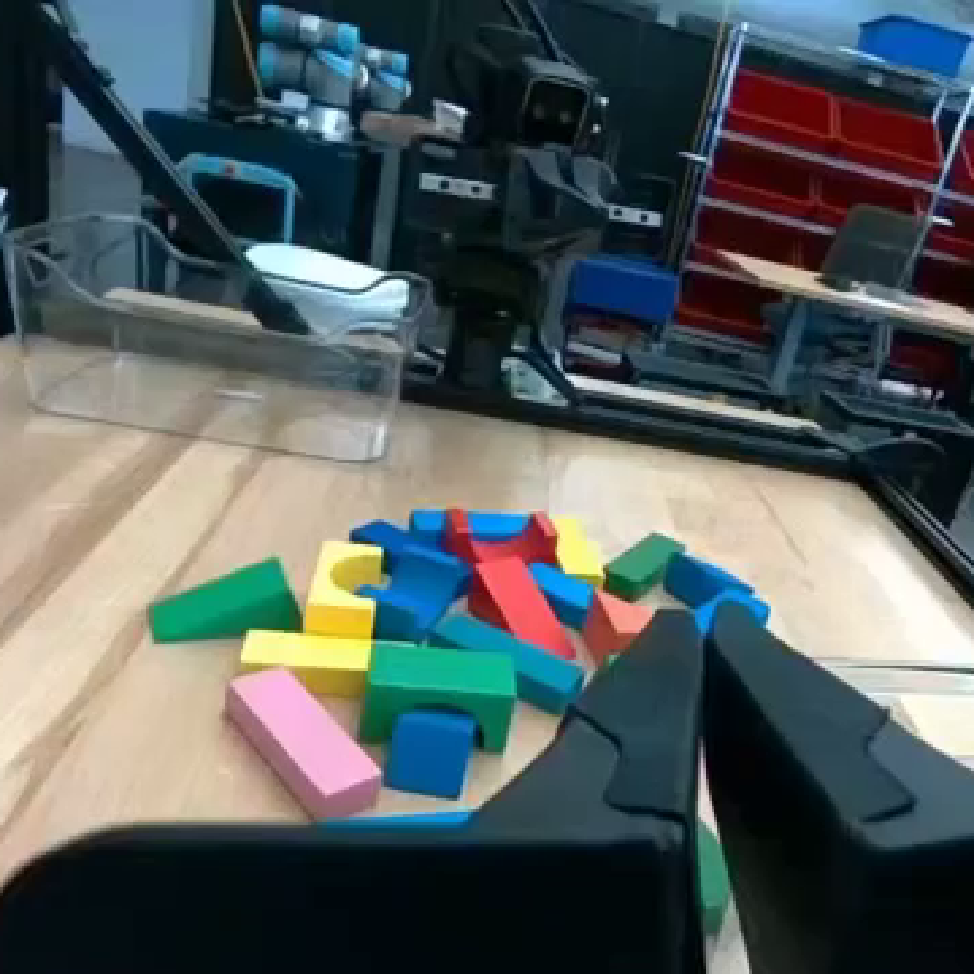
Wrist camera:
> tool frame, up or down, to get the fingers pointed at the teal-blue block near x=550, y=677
Down.
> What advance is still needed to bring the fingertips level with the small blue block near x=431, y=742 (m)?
Approximately 0.18 m.
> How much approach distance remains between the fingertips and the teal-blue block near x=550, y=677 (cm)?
Approximately 25 cm.
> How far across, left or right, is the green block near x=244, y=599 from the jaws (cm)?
18 cm to the left.
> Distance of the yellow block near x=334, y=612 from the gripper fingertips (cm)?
Approximately 31 cm.
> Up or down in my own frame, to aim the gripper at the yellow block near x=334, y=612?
Down.
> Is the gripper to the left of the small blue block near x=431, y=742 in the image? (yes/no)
No.
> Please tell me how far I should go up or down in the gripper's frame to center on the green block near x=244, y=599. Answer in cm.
13 cm down.
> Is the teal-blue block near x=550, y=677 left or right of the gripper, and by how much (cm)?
4 cm to the left.
